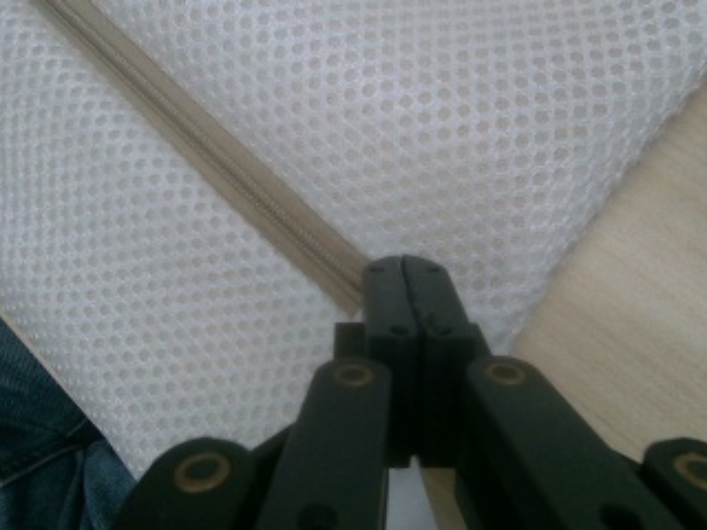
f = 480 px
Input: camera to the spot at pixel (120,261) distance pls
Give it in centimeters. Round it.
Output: Roughly 13 cm
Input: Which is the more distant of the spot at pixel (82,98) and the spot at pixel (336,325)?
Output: The spot at pixel (82,98)
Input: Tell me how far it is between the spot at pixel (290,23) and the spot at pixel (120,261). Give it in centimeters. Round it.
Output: Roughly 8 cm
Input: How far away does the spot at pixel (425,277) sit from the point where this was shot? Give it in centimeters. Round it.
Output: Roughly 9 cm
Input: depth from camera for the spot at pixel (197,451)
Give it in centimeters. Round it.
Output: Roughly 6 cm
